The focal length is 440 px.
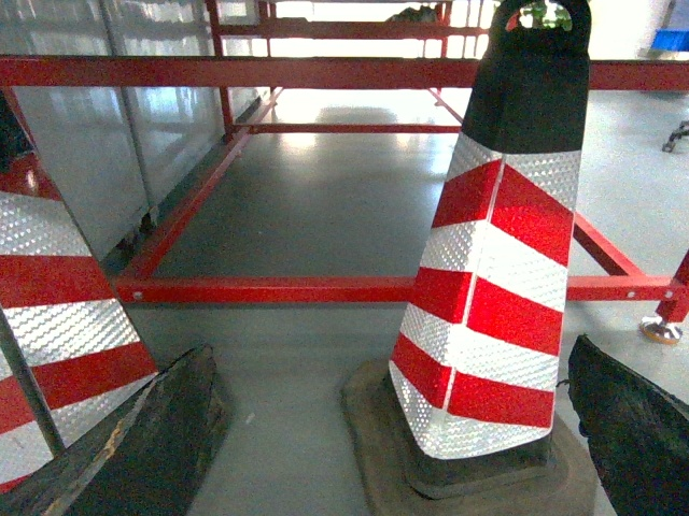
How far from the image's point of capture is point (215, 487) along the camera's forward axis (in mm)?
673

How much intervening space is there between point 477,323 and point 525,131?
0.222 m

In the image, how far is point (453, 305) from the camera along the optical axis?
0.529 m

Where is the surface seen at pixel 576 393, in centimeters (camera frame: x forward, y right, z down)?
(9.9, 5.1, 2.9)

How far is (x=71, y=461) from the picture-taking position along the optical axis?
2.52 inches

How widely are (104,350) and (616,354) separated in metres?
0.980

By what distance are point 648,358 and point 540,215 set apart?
2.222 feet

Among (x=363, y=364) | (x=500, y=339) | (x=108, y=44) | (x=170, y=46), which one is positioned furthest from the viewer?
(x=170, y=46)

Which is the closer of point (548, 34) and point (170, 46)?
point (548, 34)

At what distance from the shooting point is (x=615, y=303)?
3.630 ft

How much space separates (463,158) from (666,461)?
47.4 centimetres

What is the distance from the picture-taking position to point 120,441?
0.222 ft

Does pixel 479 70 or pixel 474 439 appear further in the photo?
pixel 474 439

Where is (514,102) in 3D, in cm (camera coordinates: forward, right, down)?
(43.1, 16.0, -16.7)

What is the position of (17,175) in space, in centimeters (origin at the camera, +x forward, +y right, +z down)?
(45.1, -35.0, -9.8)

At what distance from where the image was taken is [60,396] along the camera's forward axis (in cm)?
50.5

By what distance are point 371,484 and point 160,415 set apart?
0.657m

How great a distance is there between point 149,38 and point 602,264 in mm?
1401

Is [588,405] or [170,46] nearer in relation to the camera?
[588,405]

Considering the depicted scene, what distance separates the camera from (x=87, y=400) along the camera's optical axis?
53.5cm

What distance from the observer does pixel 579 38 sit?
426mm

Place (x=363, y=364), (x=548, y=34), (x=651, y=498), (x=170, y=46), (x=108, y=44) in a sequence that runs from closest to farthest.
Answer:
(x=651, y=498) → (x=548, y=34) → (x=363, y=364) → (x=108, y=44) → (x=170, y=46)

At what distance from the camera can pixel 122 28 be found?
1.116m
